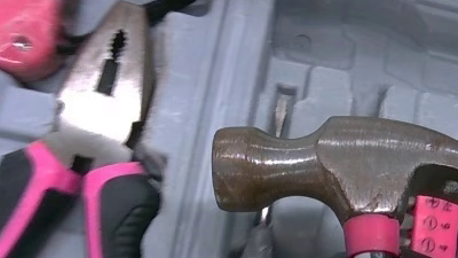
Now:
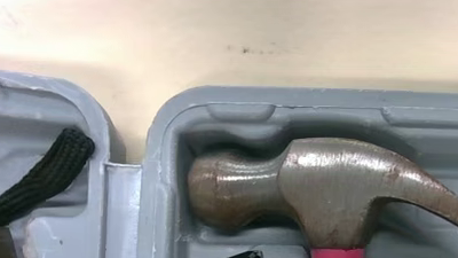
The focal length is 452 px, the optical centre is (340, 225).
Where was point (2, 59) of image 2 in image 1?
out of view
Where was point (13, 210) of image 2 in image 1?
[155, 7]
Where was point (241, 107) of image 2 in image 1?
out of view
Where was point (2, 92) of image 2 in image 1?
out of view
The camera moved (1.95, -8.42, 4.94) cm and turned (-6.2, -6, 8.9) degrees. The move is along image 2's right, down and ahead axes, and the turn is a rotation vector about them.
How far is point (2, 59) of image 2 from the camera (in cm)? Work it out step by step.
In image 1: out of view, so can't triangulate
Depth ~ 13.0 cm
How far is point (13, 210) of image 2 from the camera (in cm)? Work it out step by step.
In image 1: (155, 7)
Lens distortion: too large to triangulate
Depth ~ 11.4 cm
